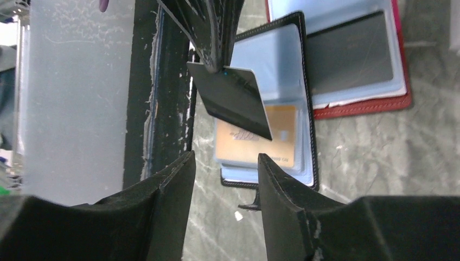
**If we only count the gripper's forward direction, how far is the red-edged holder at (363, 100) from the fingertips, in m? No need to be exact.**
Looks like 0.05 metres.

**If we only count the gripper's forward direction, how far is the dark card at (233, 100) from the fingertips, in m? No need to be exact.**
Looks like 0.04 metres.

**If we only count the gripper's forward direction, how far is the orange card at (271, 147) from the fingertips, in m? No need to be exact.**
Looks like 0.04 metres.

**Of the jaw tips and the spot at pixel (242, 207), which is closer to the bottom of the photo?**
The spot at pixel (242, 207) is nearer the bottom of the photo than the jaw tips.

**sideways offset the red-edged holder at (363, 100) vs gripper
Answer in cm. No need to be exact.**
Roughly 11 centimetres right for the red-edged holder at (363, 100).

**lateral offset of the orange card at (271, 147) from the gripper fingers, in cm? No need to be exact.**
About 4 centimetres right.

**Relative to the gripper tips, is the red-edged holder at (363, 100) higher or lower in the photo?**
In the photo, the red-edged holder at (363, 100) appears higher than the gripper tips.

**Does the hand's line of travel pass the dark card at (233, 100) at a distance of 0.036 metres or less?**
yes

